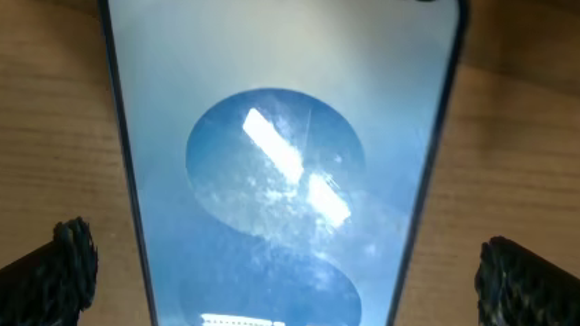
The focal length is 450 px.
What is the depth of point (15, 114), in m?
0.115
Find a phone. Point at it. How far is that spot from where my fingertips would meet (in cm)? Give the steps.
Where the fingertips would meet: at (280, 266), depth ≈ 9.5 cm
Phone: at (283, 57), depth ≈ 9.7 cm
Ahead = object depth - fingertip depth = 9.7 - 9.5 = 0.2 cm
Right of the fingertips ≈ 0.1 cm
Down from the fingertips ≈ -4.5 cm
Distance = √(ahead² + right² + down²) = √(0.2² + 0.1² + (-4.5)²) = 4.5 cm
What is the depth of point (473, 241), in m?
0.129
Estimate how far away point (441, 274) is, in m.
0.136
